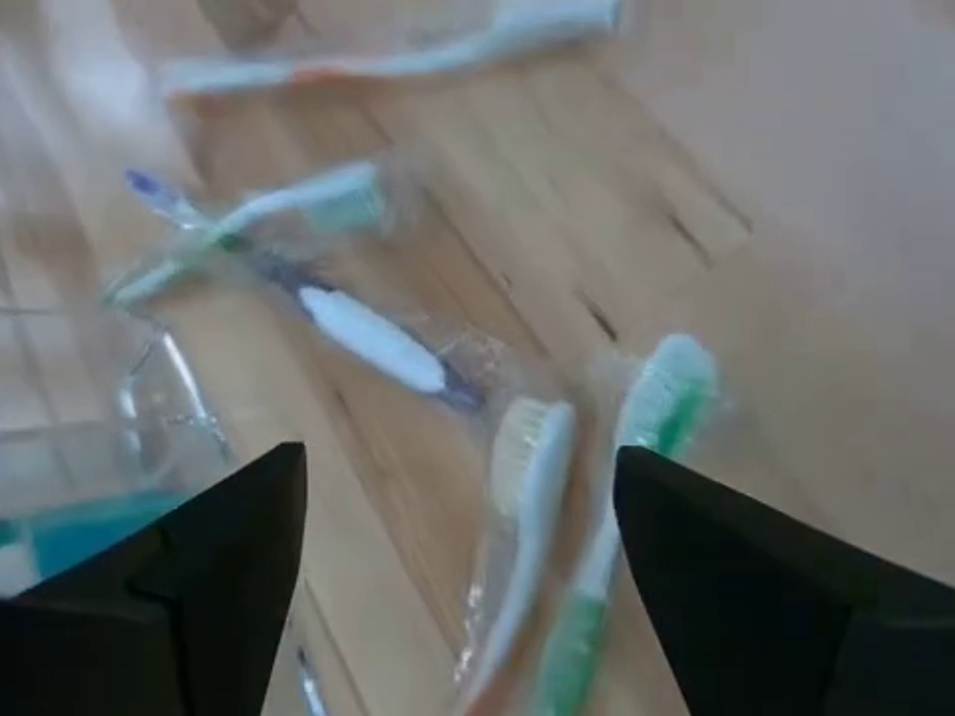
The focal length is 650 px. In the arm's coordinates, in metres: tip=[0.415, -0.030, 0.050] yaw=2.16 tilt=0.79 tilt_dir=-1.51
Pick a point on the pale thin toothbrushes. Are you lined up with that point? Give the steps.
Pale thin toothbrushes: pixel (534, 520)
Going straight down, the gripper lands at: (607, 441)
Offset right in the picture ≈ -0.016 m
Offset up in the picture ≈ -0.021 m
Picture right, in the arm's axes = (cos(yaw), sin(yaw)) = (cos(2.16), sin(2.16)) = (-0.556, 0.831)
Picture up, in the arm's axes = (-sin(yaw), cos(yaw)) = (-0.831, -0.556)
Move = offset right · picture right + offset up · picture up = -0.016 · (-0.556, 0.831) + (-0.021) · (-0.831, -0.556) = (0.026, -0.002) m
Goal = tip + move = (0.415, -0.030) + (0.026, -0.002) = (0.441, -0.032) m
Length of the move = √(0.026² + (-0.002)²) = 0.026 m
Lined up (within 0.02 m)? 0.026 ≥ 0.02, so no
